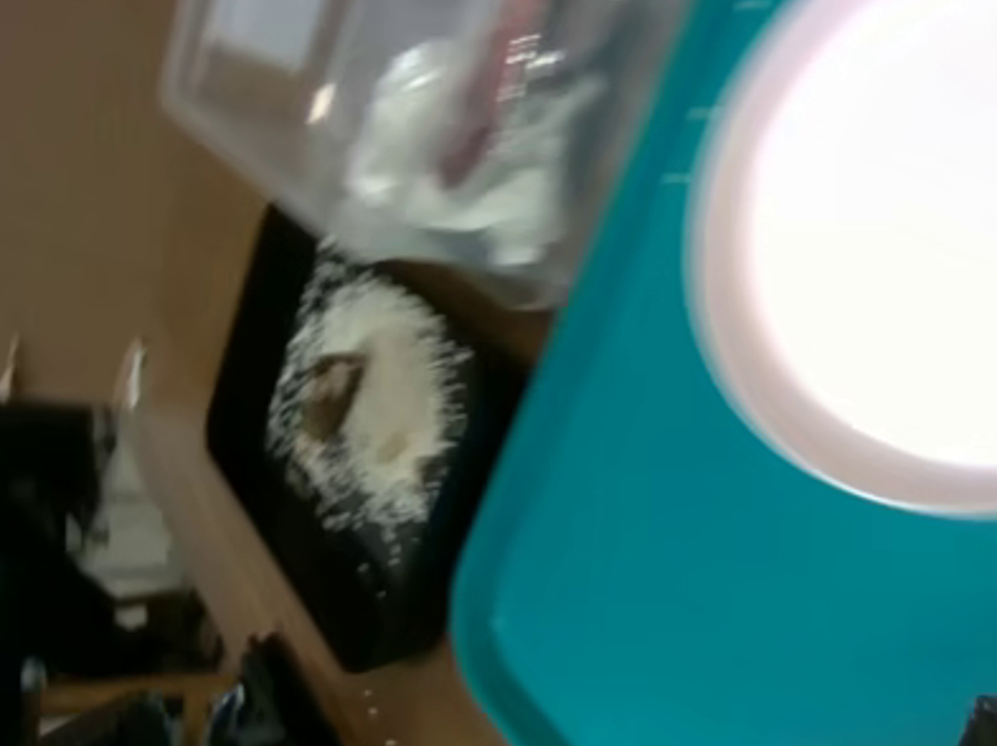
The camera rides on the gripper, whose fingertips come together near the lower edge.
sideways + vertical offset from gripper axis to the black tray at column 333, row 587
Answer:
14 centimetres left; 21 centimetres down
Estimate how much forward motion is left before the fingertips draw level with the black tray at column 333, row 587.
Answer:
33 centimetres
